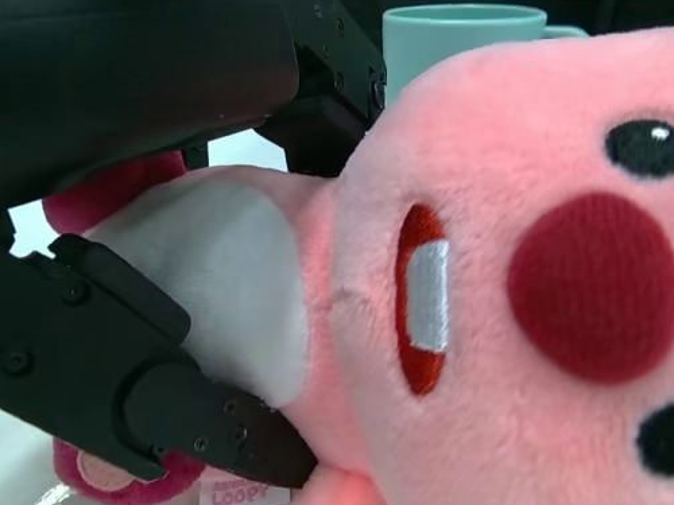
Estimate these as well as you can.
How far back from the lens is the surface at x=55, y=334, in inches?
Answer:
2.9 in
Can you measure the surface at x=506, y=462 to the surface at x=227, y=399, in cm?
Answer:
4.7 cm
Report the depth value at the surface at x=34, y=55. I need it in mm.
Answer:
56 mm
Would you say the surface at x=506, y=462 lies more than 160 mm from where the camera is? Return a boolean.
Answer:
False
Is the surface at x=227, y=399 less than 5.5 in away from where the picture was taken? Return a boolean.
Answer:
True
